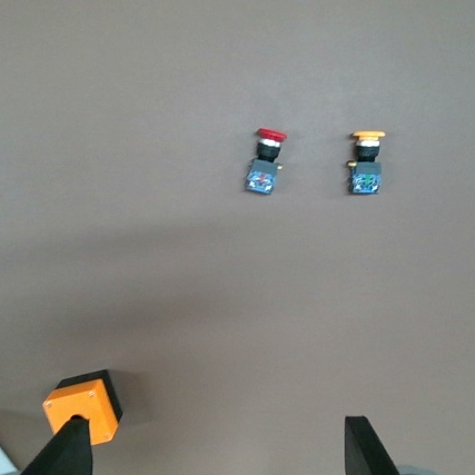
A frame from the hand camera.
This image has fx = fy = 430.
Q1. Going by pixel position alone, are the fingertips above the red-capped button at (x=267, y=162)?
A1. No.

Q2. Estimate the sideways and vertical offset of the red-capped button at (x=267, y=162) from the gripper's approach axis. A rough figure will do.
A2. It's 4 centimeters to the right and 15 centimeters up.

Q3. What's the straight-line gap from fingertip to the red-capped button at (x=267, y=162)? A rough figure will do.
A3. The gap is 42 centimeters.

